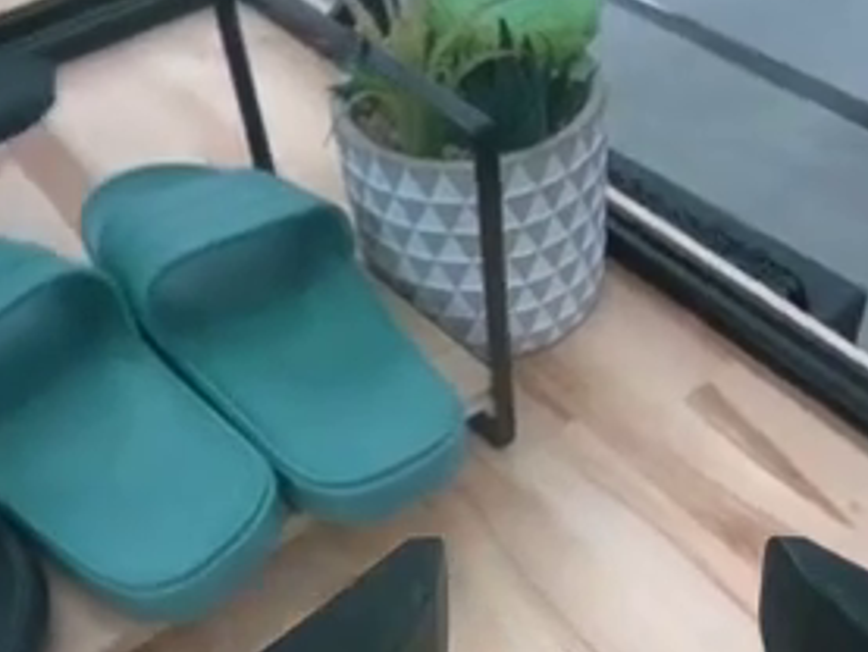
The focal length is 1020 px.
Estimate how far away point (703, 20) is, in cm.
249.6
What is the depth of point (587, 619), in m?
0.434
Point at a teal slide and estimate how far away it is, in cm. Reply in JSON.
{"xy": [17, 368], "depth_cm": 42.7}
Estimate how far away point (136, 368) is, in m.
0.441
